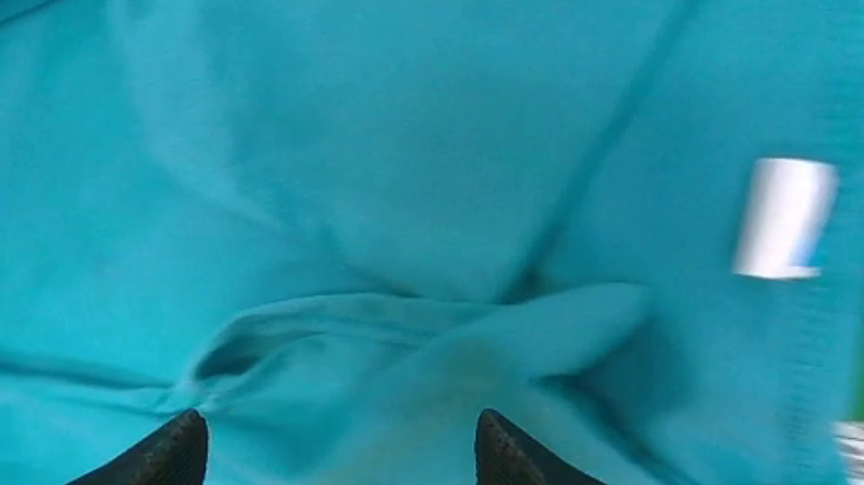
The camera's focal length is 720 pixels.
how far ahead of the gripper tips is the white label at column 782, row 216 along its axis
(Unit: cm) 4.3 cm
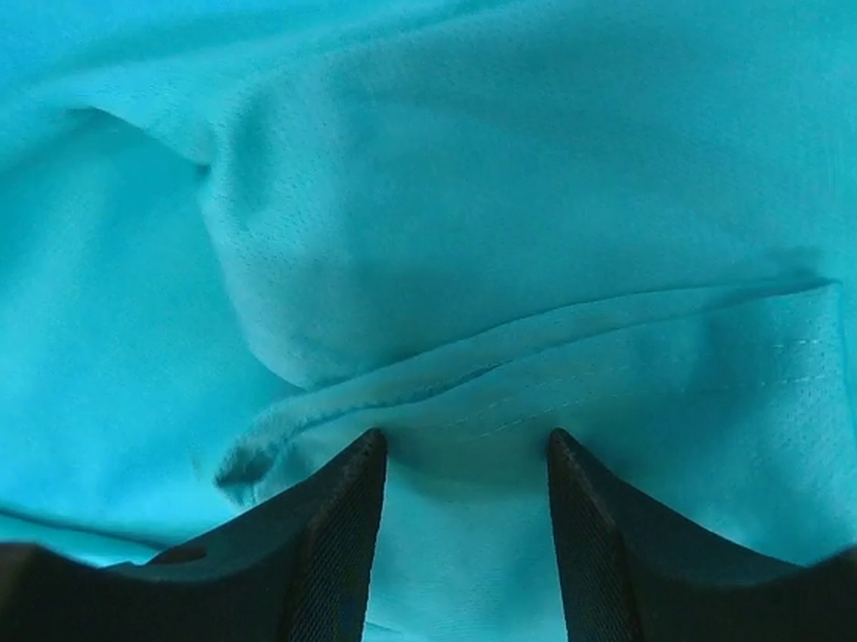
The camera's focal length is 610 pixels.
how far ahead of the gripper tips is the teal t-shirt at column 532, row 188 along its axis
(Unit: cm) 3.0 cm
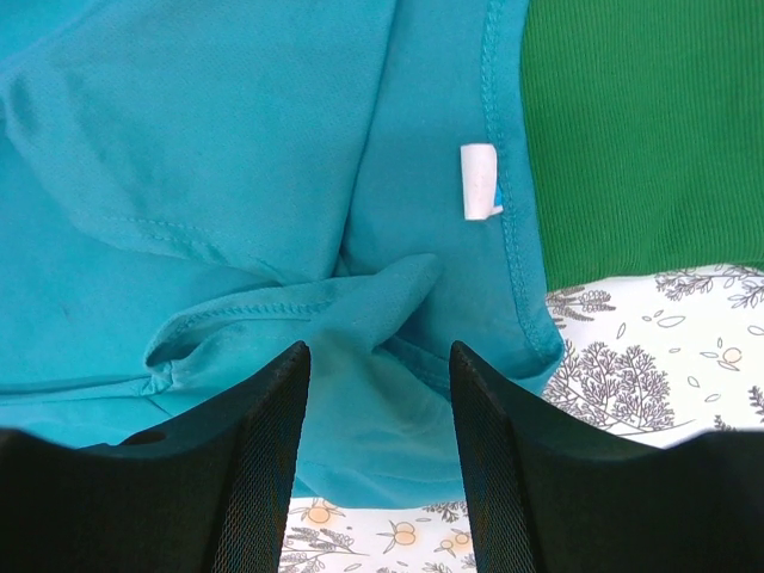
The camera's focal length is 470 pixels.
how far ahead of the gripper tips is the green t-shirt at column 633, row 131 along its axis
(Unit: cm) 7.1 cm
